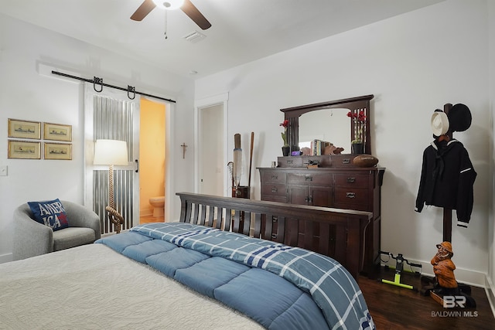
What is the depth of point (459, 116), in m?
2.307
